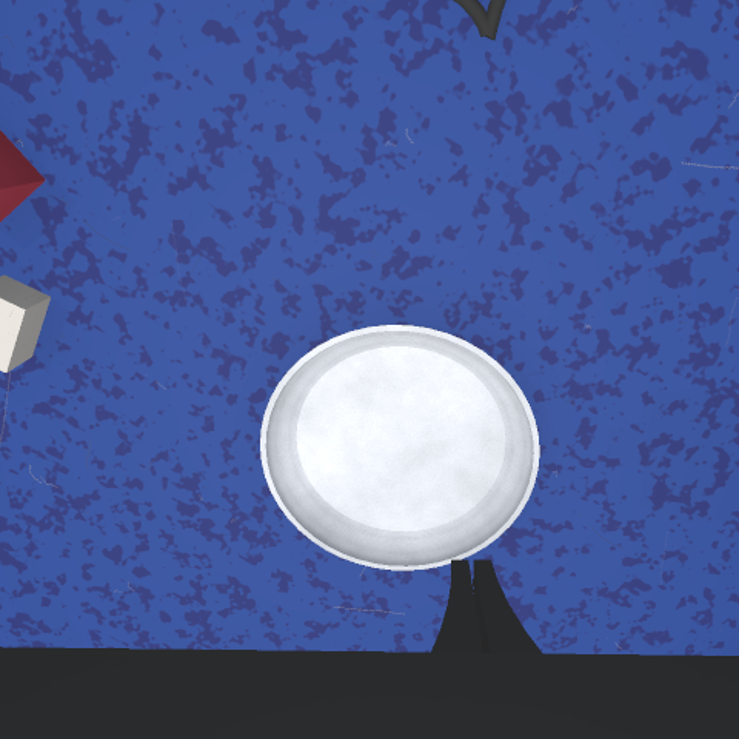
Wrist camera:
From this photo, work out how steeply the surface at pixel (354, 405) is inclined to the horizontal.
0 degrees.
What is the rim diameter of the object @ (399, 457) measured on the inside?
140 mm.
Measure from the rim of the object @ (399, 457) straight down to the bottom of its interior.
14 mm.
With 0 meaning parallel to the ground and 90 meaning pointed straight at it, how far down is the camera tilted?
67 degrees.
